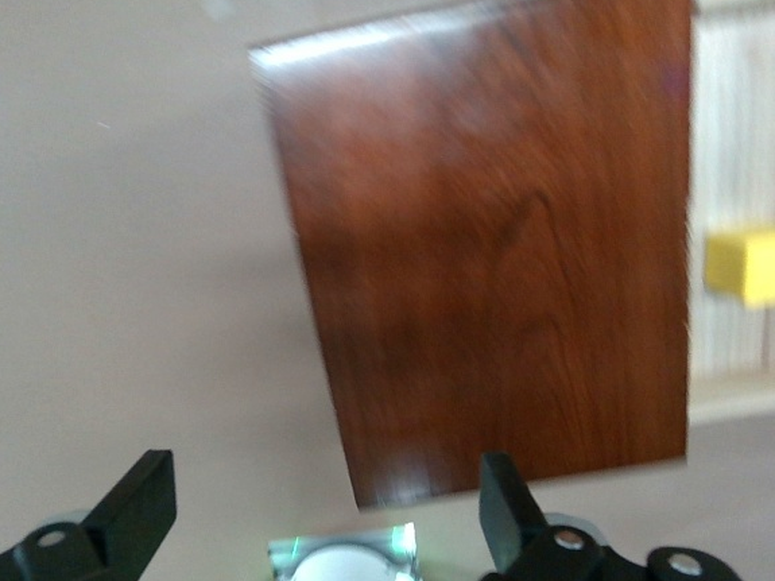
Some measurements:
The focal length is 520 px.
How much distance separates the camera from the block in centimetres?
41.6
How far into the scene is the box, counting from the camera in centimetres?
34.4
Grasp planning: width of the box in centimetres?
25.0
